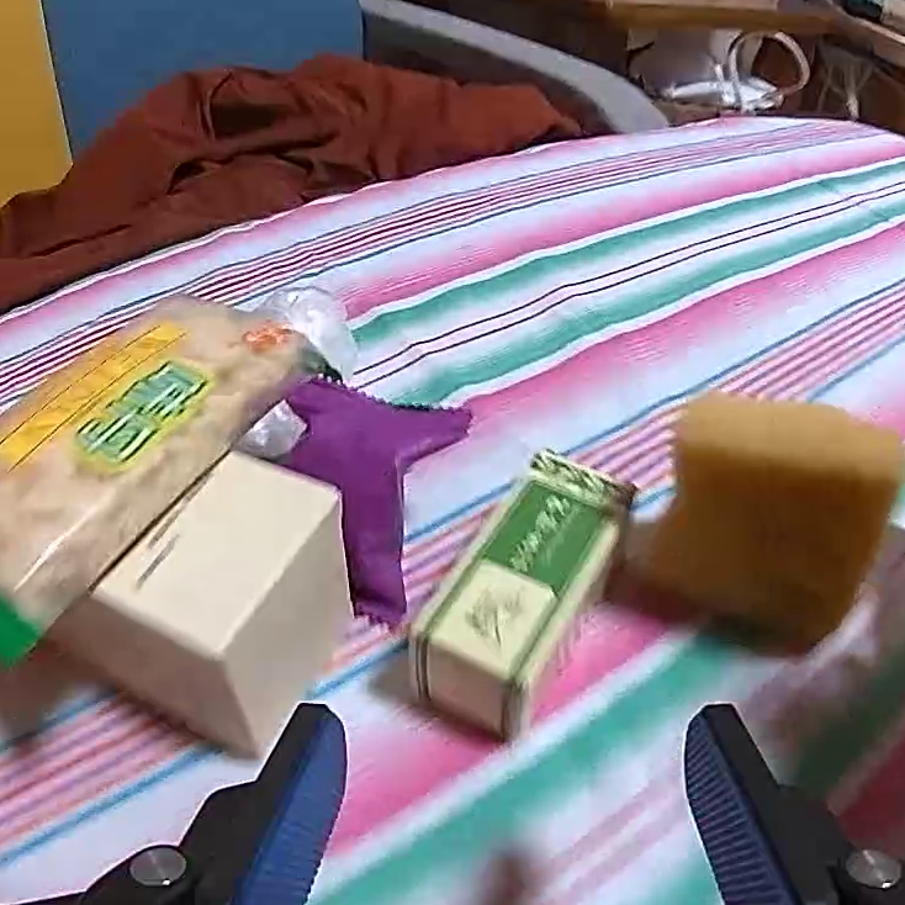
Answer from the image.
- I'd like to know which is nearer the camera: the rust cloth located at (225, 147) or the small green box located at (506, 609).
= small green box
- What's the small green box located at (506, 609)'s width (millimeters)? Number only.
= 32
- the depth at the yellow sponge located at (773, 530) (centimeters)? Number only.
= 18.0
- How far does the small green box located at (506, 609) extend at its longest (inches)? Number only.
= 2.9
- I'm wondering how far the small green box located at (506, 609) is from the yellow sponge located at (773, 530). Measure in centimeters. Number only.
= 6.8
